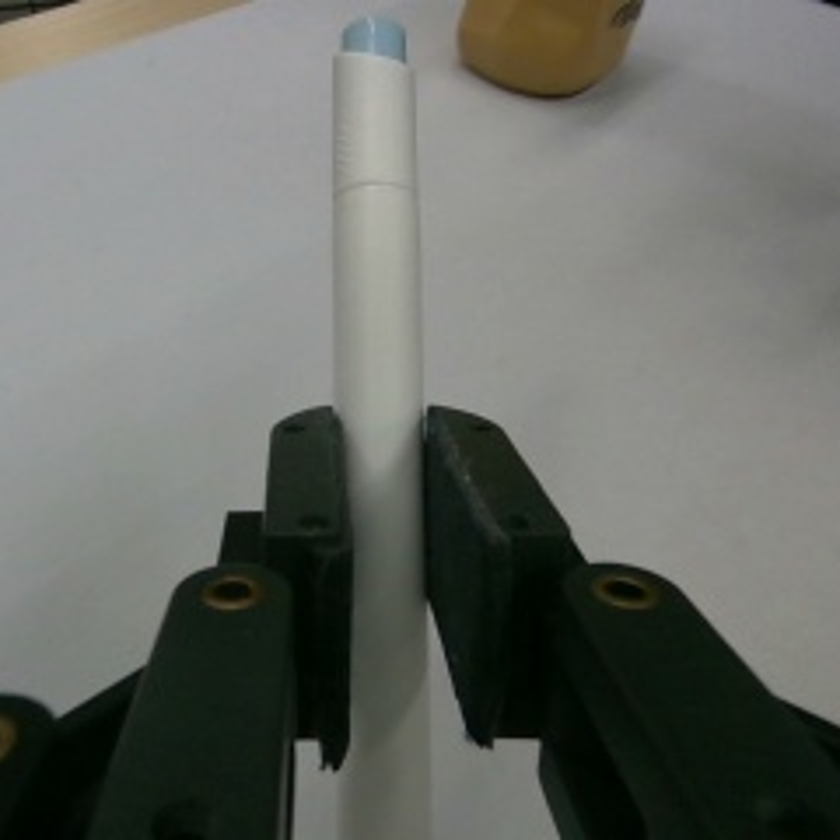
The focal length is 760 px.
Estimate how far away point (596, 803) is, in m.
0.063
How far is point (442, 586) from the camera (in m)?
0.085
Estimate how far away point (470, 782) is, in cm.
14.8
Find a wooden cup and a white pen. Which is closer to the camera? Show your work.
Wooden cup: pixel (547, 43), depth ≈ 30.8 cm
White pen: pixel (379, 351), depth ≈ 9.0 cm
Compare the depths: 9.0 < 30.8
Answer: white pen
